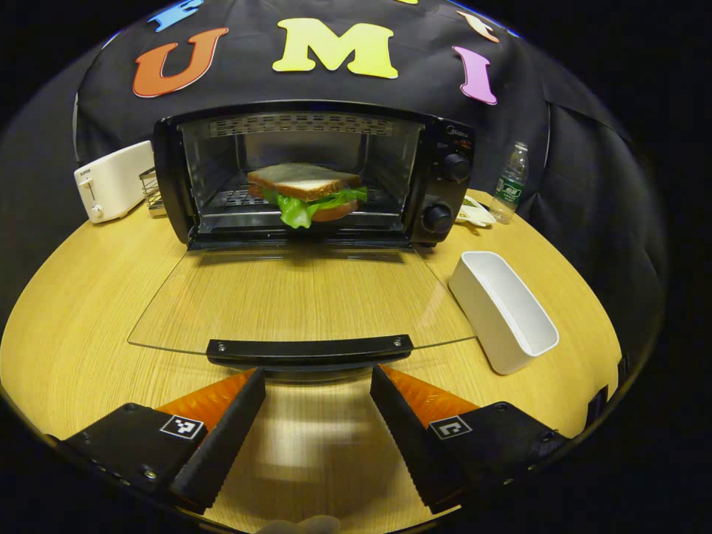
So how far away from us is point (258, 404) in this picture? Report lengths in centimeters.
10.9 cm
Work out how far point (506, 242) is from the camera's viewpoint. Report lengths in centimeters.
36.3 cm
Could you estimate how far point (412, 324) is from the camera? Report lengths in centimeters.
20.3 cm
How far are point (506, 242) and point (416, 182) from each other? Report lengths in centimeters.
25.4 cm
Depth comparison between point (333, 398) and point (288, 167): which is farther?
point (288, 167)
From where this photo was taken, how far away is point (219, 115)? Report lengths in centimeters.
13.9 cm
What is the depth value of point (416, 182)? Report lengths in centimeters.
22.6 cm
